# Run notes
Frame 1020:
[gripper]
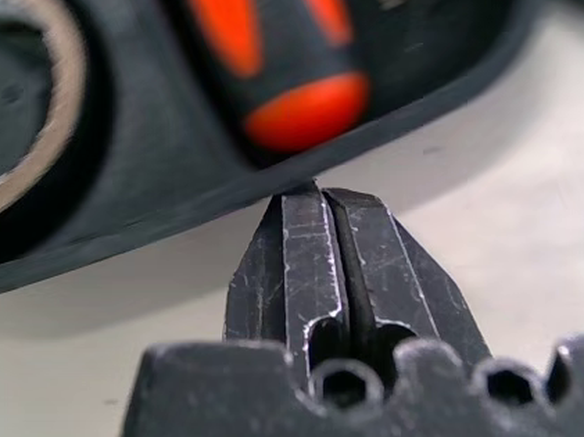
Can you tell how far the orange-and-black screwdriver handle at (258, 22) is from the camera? 10.0 centimetres.
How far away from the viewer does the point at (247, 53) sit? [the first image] 10.2 centimetres.
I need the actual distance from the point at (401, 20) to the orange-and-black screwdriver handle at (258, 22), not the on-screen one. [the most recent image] 3.9 centimetres.
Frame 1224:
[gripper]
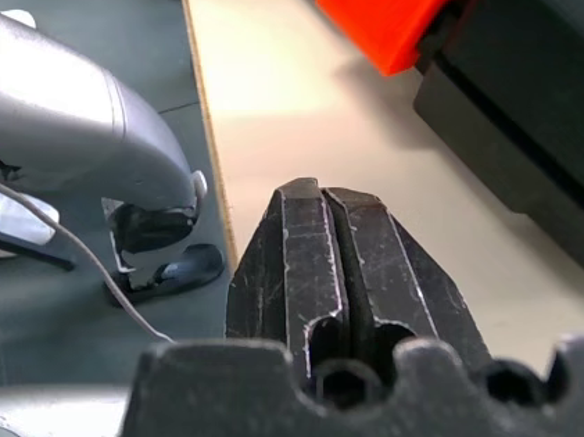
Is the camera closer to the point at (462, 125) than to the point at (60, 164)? Yes.
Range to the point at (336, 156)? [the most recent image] 13.9 centimetres.
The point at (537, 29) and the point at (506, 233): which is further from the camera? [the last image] The point at (506, 233).
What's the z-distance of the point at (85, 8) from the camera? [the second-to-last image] 11.2 centimetres.
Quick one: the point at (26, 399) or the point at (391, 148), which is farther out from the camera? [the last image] The point at (26, 399).
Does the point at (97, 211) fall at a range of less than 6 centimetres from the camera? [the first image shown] No.
